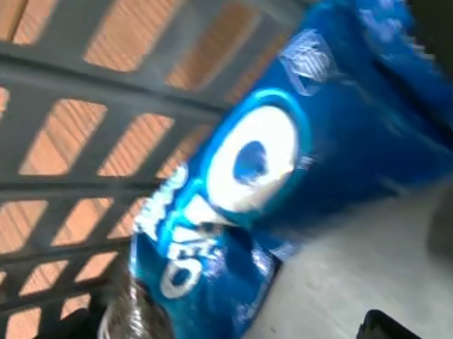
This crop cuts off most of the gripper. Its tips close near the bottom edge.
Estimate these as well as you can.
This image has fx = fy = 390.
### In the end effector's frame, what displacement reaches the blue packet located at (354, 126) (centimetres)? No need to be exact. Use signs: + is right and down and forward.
[+3, -5, +1]

